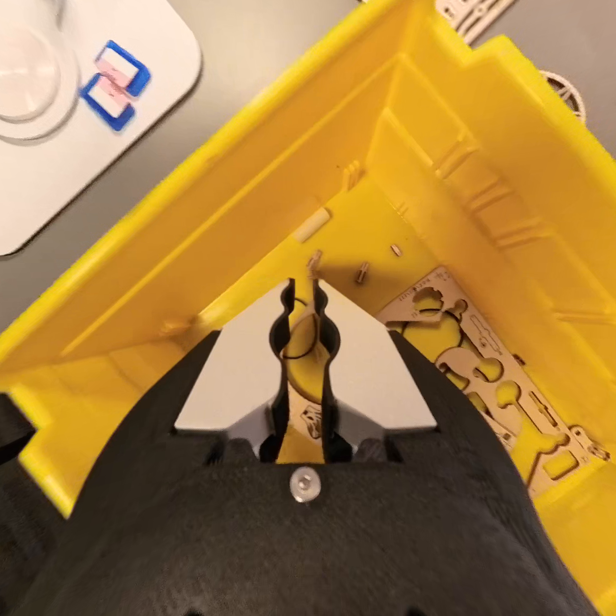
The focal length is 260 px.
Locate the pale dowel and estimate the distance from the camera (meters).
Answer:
(313, 225), 0.177 meters

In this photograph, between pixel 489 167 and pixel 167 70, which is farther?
pixel 167 70

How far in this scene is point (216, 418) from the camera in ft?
0.22

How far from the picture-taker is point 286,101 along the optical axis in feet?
0.29

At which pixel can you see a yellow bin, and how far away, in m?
[233, 206], 0.114 m

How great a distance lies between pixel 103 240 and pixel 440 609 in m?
0.12

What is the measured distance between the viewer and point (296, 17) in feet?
0.59

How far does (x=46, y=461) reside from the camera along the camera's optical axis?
0.09m

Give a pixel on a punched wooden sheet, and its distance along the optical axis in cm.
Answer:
[466, 350], 17.0 cm

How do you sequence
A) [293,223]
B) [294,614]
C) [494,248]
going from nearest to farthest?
[294,614]
[494,248]
[293,223]

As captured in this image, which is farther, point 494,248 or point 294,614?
point 494,248

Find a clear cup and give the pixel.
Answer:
(29,77)

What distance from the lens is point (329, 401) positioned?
0.239ft

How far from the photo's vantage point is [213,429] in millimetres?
64

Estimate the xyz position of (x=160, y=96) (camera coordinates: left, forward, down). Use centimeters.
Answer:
(10.4, 18.3, -15.0)

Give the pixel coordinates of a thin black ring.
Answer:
[300,333]

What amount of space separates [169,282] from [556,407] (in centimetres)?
25.1

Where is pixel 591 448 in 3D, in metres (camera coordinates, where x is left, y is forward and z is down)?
(-0.184, 0.168, 0.091)

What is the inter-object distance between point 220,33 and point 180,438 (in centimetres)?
25.8

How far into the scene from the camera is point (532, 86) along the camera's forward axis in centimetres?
7.9

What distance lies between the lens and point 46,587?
0.135 feet

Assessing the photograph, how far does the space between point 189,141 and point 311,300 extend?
14.6cm
